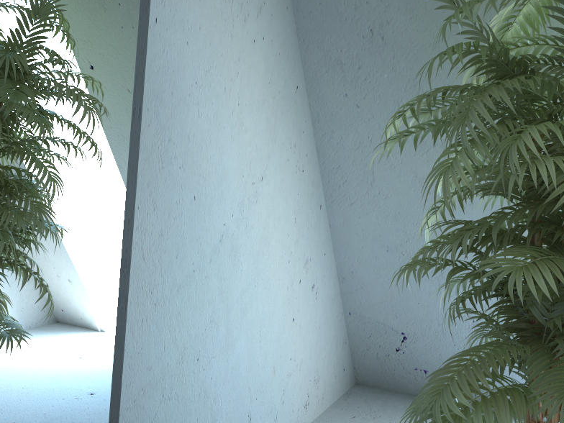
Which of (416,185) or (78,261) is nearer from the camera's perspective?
(78,261)

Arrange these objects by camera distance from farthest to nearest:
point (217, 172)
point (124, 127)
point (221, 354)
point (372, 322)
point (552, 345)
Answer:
point (372, 322) > point (221, 354) > point (217, 172) > point (124, 127) > point (552, 345)

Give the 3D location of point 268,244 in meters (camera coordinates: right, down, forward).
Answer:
(-0.05, 0.13, 2.44)

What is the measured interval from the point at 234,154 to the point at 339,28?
694 millimetres

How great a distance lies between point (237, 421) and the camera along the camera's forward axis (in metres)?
2.34

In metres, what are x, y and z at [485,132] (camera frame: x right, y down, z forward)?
(0.44, -0.17, 1.37)

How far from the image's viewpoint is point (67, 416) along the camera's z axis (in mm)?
1530

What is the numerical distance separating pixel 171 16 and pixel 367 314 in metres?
2.08

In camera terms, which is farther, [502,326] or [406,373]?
[406,373]

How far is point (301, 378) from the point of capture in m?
2.91

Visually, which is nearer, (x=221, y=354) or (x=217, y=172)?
(x=217, y=172)

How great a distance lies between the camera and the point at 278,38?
2347 millimetres

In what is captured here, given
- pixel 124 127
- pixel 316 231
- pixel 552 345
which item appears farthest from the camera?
pixel 316 231

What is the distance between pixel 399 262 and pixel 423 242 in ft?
0.61

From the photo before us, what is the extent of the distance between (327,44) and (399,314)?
1.48 metres

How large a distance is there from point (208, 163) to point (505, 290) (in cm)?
95

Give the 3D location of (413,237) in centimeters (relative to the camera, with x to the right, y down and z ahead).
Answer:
(60, 12, 291)

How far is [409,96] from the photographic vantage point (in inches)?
97.4

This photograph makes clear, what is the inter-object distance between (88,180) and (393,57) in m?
1.35

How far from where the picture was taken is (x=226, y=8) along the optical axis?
6.51ft

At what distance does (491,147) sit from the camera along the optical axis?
1.84m

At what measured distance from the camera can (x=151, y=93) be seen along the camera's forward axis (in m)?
1.68

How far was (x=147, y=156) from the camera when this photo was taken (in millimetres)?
1686
